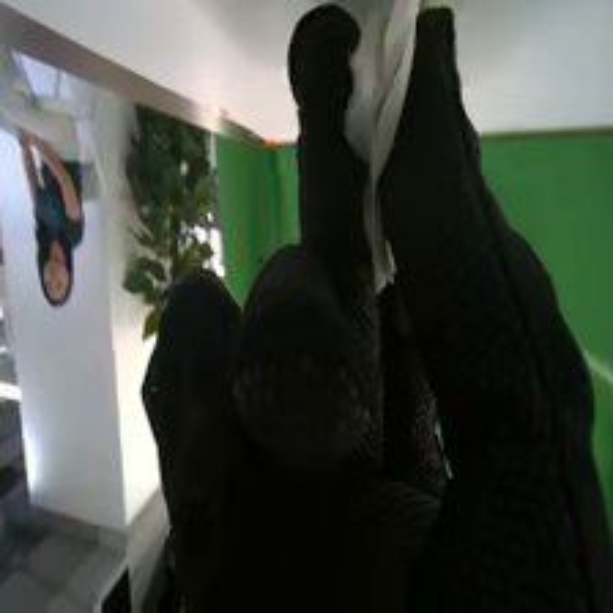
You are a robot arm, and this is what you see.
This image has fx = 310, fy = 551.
How far is the point at <88, 275> from me, looking through this camera? Answer in cm. Return JSON.
Answer:
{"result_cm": 249}
Give the depth of the point at <108, 116> relative to the camera. Answer in cm. Return JSON.
Answer:
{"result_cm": 248}
From the camera, how far is the point at <80, 184>? Answer in cm. Return JSON.
Answer:
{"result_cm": 233}
For this image, determine the depth of the point at <116, 261>. Answer in cm. Return JSON.
Answer:
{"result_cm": 256}
In this picture, how far from the camera is the point at <554, 187>? Answer in cm. Return JSON.
Answer:
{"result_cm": 98}
Distance of the point at <80, 184> relative to the point at <88, 275>? Answer in cm. Return JSON.
Answer:
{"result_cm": 41}
distance the point at <102, 504> and the point at <116, 261>
Answer in cm. Return JSON.
Answer:
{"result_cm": 122}
How far is the point at <102, 504> from me, looking through this camera? Answer in cm. Return JSON.
Answer:
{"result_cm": 269}
